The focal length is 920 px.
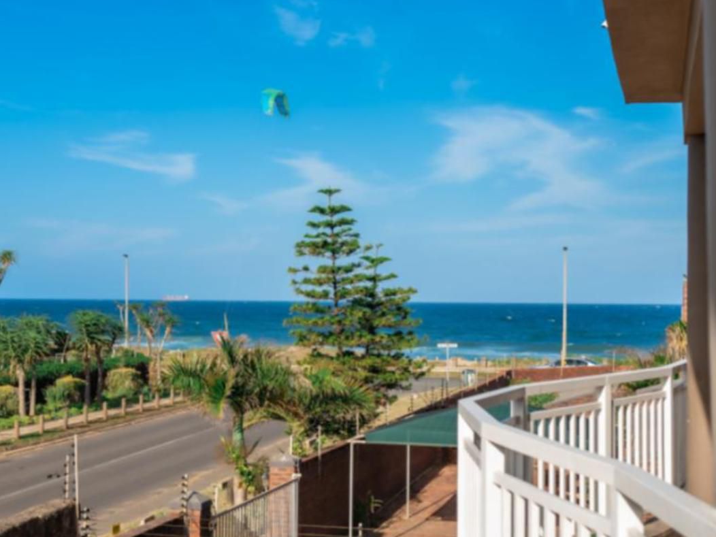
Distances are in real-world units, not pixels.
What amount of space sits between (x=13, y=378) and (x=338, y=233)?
445 inches

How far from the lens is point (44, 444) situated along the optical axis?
77.2 feet

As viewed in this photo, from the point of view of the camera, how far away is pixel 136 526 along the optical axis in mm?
12842

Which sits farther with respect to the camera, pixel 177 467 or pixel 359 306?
pixel 359 306

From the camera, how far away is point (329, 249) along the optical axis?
26577 mm

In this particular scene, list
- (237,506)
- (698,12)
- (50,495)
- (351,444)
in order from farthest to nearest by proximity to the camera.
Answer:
(50,495)
(351,444)
(237,506)
(698,12)

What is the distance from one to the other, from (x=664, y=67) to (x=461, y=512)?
432 centimetres

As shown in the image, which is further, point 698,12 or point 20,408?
point 20,408

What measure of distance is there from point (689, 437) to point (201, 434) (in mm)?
20589

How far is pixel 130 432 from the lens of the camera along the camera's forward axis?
2611 centimetres

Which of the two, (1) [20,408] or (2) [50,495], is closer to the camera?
(2) [50,495]

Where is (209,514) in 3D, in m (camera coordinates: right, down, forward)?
(-1.91, 3.16, 11.70)

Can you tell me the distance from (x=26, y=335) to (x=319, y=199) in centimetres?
992

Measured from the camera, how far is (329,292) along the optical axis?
26573 mm

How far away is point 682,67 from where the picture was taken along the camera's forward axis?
23.1 feet

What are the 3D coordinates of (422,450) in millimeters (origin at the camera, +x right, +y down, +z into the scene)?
(1375, 3895, 19713)

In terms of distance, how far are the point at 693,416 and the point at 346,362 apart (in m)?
19.6

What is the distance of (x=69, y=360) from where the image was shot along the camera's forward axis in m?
31.9

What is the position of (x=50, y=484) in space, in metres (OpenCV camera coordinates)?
(-6.15, 4.32, 18.06)

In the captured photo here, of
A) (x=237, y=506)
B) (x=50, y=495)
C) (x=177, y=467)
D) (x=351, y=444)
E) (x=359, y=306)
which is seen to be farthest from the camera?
(x=359, y=306)

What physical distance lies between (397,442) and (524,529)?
9877 millimetres

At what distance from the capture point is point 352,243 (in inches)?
1046

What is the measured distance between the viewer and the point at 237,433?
1428cm
